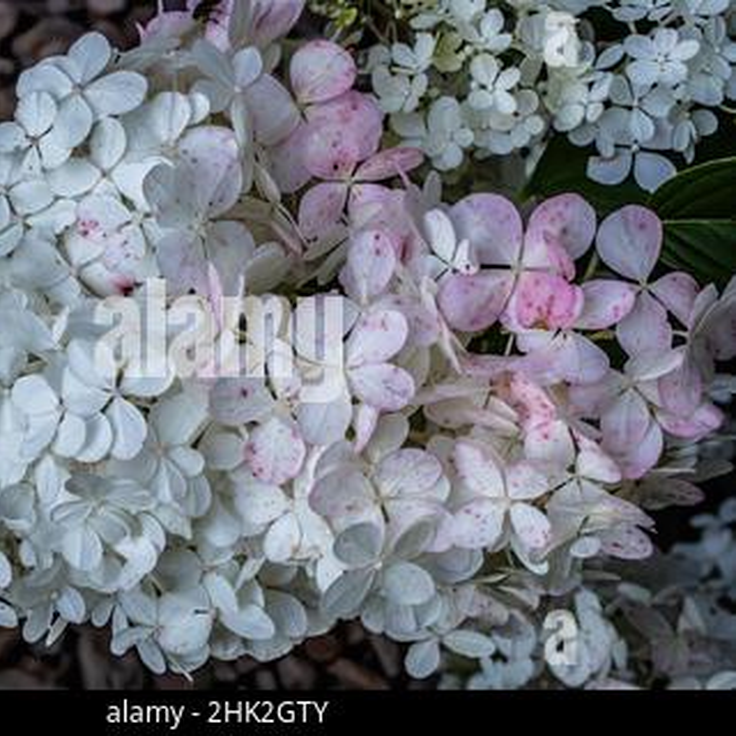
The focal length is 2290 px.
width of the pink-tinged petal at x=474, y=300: 0.7in.
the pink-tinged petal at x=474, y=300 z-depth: 20.8in.
